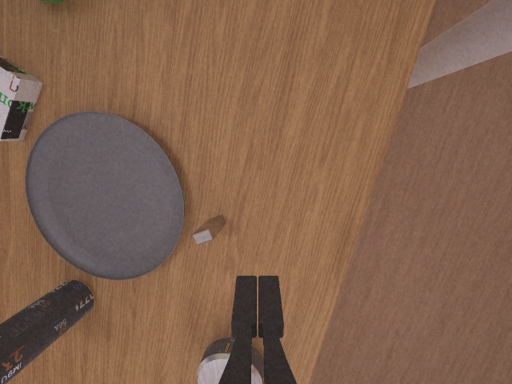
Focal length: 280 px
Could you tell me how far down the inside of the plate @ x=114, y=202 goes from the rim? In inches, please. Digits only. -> 0.5
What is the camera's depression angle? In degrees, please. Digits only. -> 74
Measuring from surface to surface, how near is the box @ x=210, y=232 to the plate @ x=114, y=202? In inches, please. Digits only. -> 0.9
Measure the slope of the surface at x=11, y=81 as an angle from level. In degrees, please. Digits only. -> 0
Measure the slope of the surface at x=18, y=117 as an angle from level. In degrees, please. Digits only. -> 90
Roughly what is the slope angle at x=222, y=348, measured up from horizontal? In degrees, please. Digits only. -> 90
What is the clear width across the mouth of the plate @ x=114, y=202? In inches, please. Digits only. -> 8.1
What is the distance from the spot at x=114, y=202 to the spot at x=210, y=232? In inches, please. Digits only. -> 5.7
